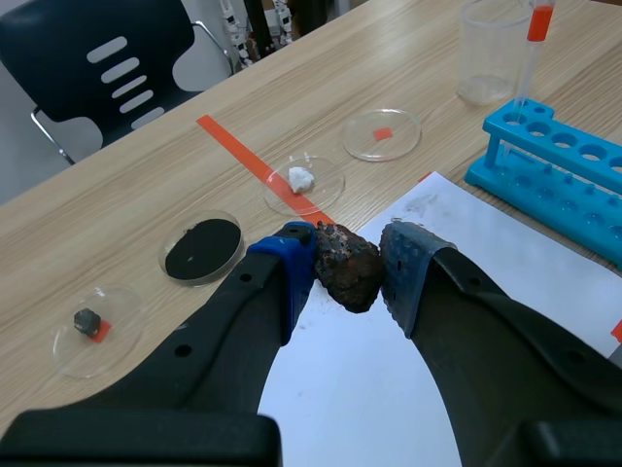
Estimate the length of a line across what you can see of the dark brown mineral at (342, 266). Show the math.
Actual size ≈ 2.6 cm
Opposite edges: (317, 251), (378, 288)
Apparent size = √((378 - 317)² + (288 - 251)²) = 71 px
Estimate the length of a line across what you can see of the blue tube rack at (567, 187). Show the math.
Actual size ≈ 7.7 cm
Opposite edges: (538, 220), (587, 134)
Apparent size = √((587 - 538)² + (220 - 134)²) = 99 px
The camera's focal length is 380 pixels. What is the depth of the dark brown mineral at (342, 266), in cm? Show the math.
Depth = focal length × actual size / apparent size = 380 × 2.6 / 71 = 13.9 cm
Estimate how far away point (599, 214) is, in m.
0.313
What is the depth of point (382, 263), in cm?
13.5
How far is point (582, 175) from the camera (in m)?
0.279
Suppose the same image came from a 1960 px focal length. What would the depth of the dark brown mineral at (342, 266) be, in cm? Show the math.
Depth = focal length × actual size / apparent size = 1960 × 2.6 / 71 = 71.8 cm
